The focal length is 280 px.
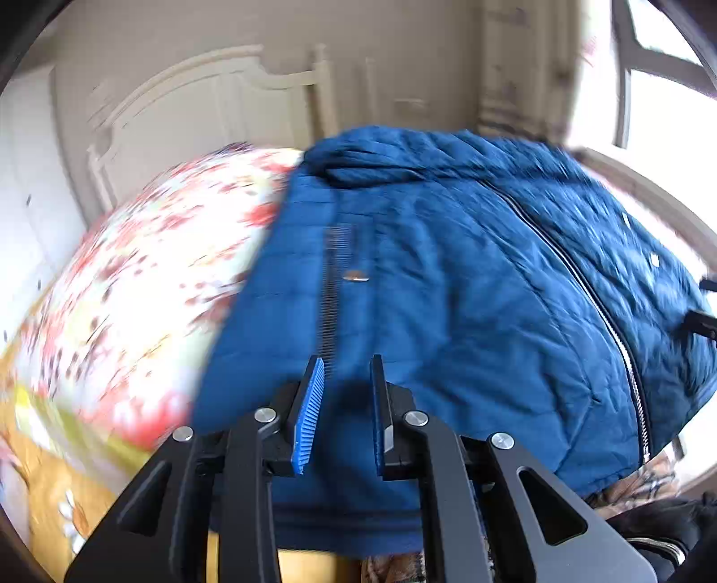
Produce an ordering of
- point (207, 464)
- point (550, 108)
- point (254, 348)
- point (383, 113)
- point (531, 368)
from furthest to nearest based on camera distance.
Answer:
point (383, 113) → point (550, 108) → point (254, 348) → point (531, 368) → point (207, 464)

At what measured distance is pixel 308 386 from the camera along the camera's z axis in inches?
3.64

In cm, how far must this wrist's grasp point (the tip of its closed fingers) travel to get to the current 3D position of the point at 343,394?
1.7

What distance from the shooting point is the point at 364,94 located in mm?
1012

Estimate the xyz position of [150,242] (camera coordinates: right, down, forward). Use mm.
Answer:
(-252, -65, 257)

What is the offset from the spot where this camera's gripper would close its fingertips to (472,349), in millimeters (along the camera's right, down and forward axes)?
(60, -7, 9)

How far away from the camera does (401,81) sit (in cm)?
97.4

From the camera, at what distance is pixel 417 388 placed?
0.430 ft

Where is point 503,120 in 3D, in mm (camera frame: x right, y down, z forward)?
(556, -689, 816)

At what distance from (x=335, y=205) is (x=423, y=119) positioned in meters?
1.132

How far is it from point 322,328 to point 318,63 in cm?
124.6

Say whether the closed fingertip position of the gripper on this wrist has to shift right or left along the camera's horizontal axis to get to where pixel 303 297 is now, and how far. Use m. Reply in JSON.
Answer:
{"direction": "left", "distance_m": 0.040}

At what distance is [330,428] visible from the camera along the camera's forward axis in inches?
4.72

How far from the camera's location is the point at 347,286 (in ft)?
0.641

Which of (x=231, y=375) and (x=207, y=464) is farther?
(x=231, y=375)

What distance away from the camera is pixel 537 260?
19.1 cm

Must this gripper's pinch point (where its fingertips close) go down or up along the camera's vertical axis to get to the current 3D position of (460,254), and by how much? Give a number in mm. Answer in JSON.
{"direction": "up", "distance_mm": 67}

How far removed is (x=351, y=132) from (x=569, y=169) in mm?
380

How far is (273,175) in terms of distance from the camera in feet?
1.518

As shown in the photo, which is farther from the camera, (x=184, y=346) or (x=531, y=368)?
(x=184, y=346)

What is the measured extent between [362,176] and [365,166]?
1.6cm

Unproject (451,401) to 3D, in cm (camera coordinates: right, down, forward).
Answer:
(4.3, 5.0, 12.1)

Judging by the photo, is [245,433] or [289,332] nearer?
[245,433]

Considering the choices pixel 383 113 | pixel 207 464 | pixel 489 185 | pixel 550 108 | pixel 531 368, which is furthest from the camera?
pixel 383 113

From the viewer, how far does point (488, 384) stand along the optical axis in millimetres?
122

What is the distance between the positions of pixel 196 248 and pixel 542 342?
1.064 ft

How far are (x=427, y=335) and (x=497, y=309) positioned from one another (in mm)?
47
